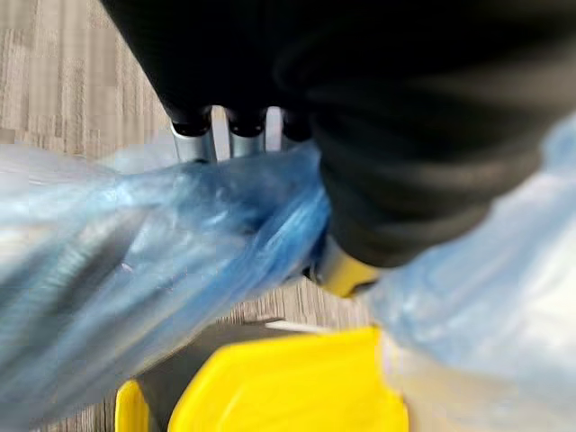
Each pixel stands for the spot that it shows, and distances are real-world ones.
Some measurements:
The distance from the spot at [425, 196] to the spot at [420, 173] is 0.6 centimetres.
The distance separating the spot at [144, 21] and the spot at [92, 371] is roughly 11.5 centimetres.
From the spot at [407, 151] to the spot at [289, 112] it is 5.2 centimetres.
